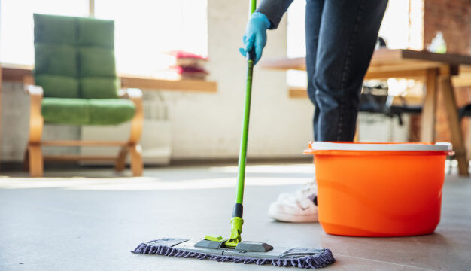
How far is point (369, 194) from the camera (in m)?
1.404
